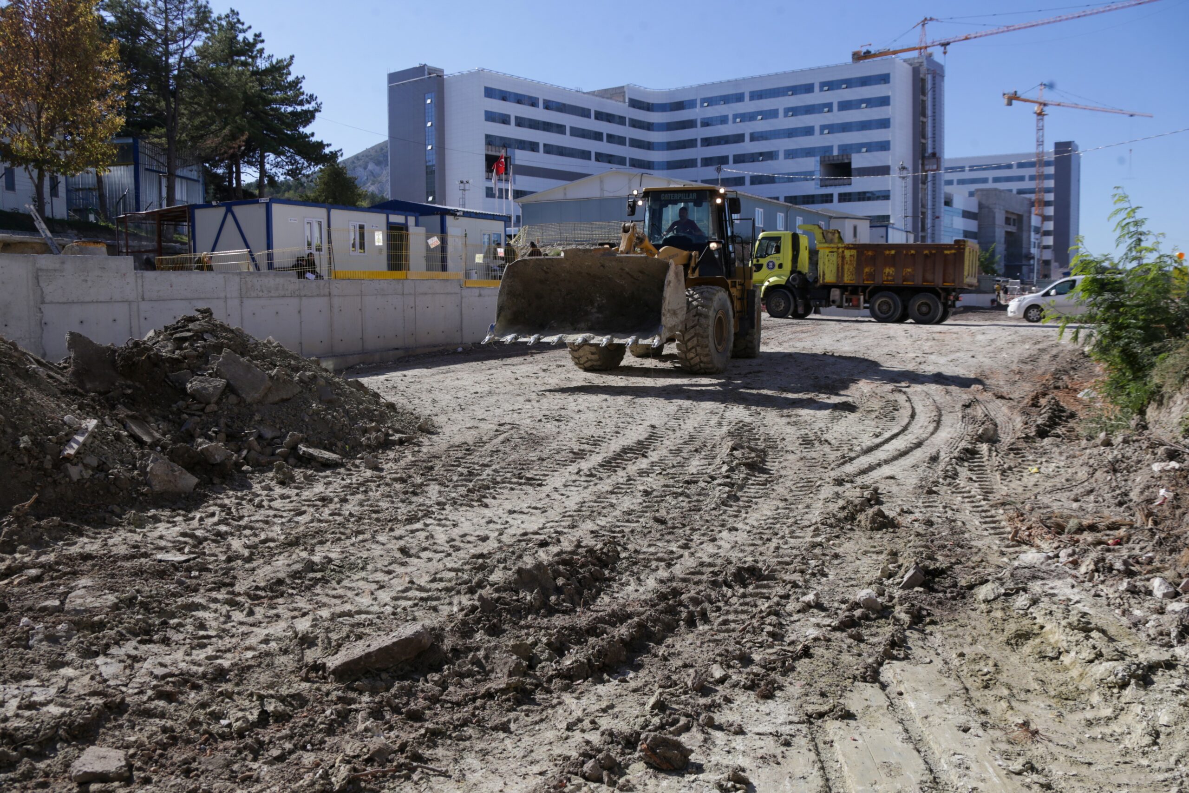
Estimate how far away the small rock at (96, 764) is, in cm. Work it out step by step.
Opposite edges: (70, 768), (128, 765)
Real size: about 21.1 cm
Size in the image = sqrt((128 - 70)^2 + (768 - 765)^2) = 58 px
Focal length: about 850 px
Depth = focal length * real size / size in the image = 850 * 21.1 / 58 = 309.2 cm
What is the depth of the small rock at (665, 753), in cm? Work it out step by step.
Opposite edges: (639, 744), (688, 760)
Real size: about 20.1 cm
Size in the image = sqrt((688 - 639)^2 + (760 - 744)^2) = 52 px
Depth = focal length * real size / size in the image = 850 * 20.1 / 52 = 328.6 cm
